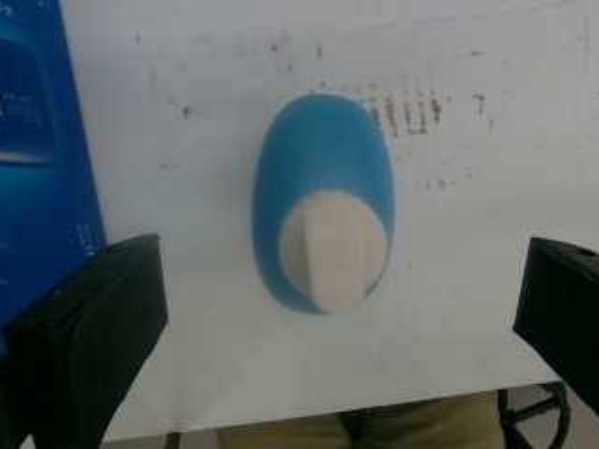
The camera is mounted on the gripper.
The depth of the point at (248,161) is 29.9 centimetres.
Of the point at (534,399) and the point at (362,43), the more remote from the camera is the point at (534,399).
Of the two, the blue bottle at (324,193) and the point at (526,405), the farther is the point at (526,405).
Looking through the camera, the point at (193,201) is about 30.3 centimetres away.
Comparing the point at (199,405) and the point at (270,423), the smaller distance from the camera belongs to the point at (199,405).
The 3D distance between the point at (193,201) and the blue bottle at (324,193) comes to 19.9 centimetres.
